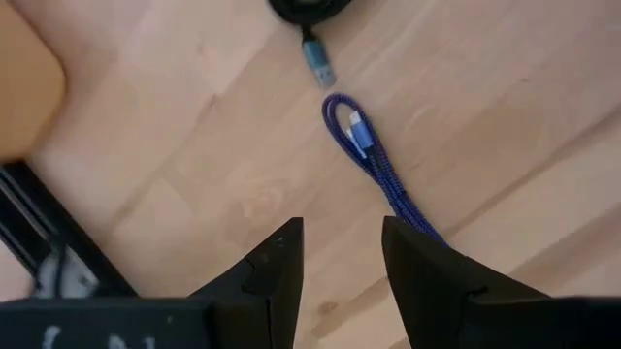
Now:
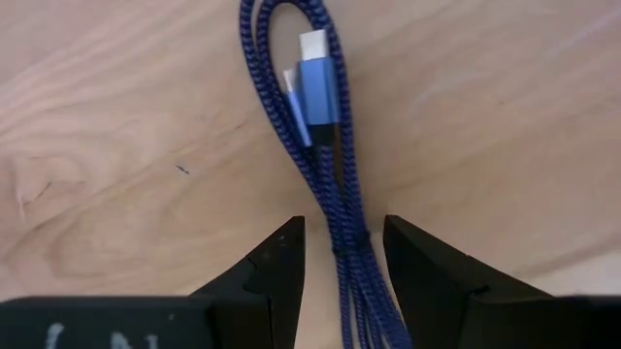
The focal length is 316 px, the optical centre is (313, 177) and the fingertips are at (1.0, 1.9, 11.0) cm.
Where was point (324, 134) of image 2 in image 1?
[370, 150]
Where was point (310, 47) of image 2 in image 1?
[353, 119]
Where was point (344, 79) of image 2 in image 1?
[371, 127]
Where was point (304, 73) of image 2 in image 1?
[354, 129]
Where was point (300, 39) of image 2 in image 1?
[349, 117]
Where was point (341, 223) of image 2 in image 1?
[391, 192]
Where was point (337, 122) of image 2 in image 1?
[373, 144]
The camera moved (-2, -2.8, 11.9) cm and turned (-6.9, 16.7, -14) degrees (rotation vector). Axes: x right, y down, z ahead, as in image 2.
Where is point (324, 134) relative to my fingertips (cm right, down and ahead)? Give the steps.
In image 1: (370, 150)
Lens distortion: small
With the camera's turn undone = (370, 150) rotated by (6.9, -16.7, 14) degrees = (288, 115)
Parallax in x = 288 − 324 = -36 px
Pixels from centre = 288 − 313 = -25 px
Depth = (focal length × move right − pixels from centre × move ahead) / parallax = (316 × (-2) − (-25) × 11.9) / (-36) = (-632 − (-297.5)) / (-36) = -334.5 / (-36) = 9.3 cm
Right of the camera = (x − centre x) × depth / focal length = (324 − 313) × 9.3 / 316 = 0.3 cm
Down from the camera = (y − centre y) × depth / focal length = (134 − 177) × 9.3 / 316 = -1.3 cm
Offset = (right, down, depth) − fingertips = (0.3, -1.3, 9.3) − (1.0, 1.9, 11.0) = (-0.7, -3.2, -1.7) cm
Would the fingertips close on that exact spot? no
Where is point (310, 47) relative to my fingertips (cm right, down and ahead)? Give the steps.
In image 1: (353, 119)
Lens distortion: small
With the camera's turn undone = (353, 119) rotated by (6.9, -16.7, 14) degrees = (279, 79)
Parallax in y = 79 − 47 = 32 px
Pixels from centre = 79 − 177 = -98 px
Depth = (focal length × move down − pixels from centre × move ahead) / parallax = (316 × (-2.8) − (-98) × 11.9) / 32 = (-884.8 − (-1166.2)) / 32 = 281.4 / 32 = 8.8 cm
Right of the camera = (x − centre x) × depth / focal length = (310 − 313) × 8.8 / 316 = -0.1 cm
Down from the camera = (y − centre y) × depth / focal length = (47 − 177) × 8.8 / 316 = -3.6 cm
Offset = (right, down, depth) − fingertips = (-0.1, -3.6, 8.8) − (1.0, 1.9, 11.0) = (-1.1, -5.5, -2.2) cm
Would the fingertips close on that exact spot? no
